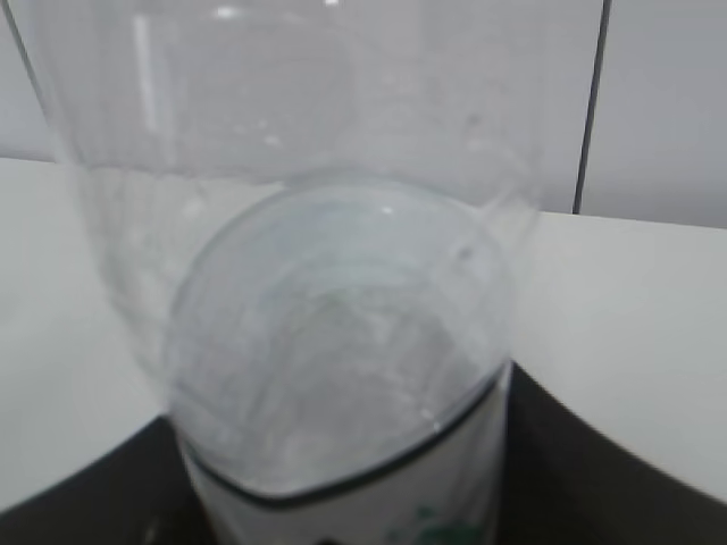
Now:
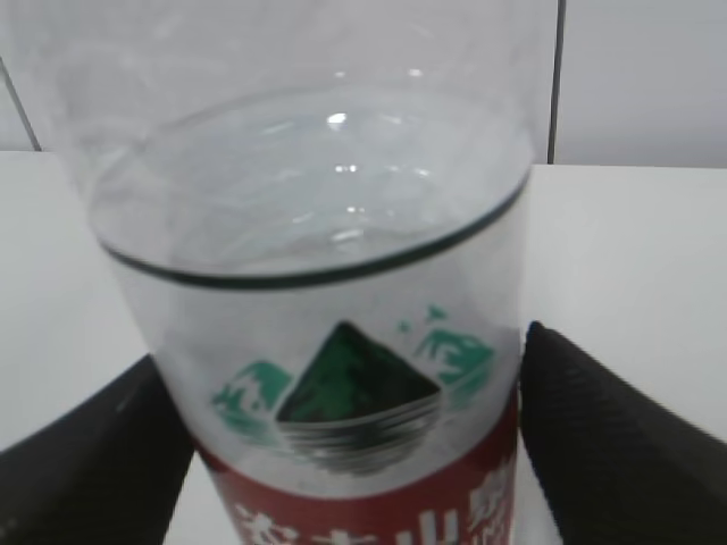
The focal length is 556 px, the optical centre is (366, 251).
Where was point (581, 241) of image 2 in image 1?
[605, 305]
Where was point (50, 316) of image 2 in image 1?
[72, 350]
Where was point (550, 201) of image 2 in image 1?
[574, 257]
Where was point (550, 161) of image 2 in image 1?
[575, 210]
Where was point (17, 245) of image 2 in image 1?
[41, 268]
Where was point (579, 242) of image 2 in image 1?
[603, 306]
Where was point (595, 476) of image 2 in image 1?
on the gripper
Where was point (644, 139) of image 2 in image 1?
[673, 195]
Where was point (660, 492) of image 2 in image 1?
on the gripper
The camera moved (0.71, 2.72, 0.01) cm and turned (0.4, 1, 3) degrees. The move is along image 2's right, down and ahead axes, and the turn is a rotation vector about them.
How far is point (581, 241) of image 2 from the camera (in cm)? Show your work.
Same point in image 1: (605, 305)
Lens distortion: small
Without the rotation = (605, 305) rotated by (-0.4, -1, -3) degrees = (596, 296)
Disparity in y = 296 - 241 = 55 px
Pixels from centre = 296 - 251 = 45 px
Depth = (focal length * move down - pixels from centre * move ahead) / disparity = (556 * 2.72 - 45 * 0.01) / 55 = (1512.32 - 0.45) / 55 = 1511.87 / 55 = 27.5 cm
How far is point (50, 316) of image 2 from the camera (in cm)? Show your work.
Same point in image 1: (72, 350)
Lens distortion: small
Without the rotation = (72, 350) rotated by (-0.4, -1, -3) degrees = (65, 371)
Disparity in y = 371 - 316 = 55 px
Pixels from centre = 371 - 251 = 120 px
Depth = (focal length * move down - pixels from centre * move ahead) / disparity = (556 * 2.72 - 120 * 0.01) / 55 = (1512.32 - 1.2) / 55 = 1511.12 / 55 = 27.5 cm
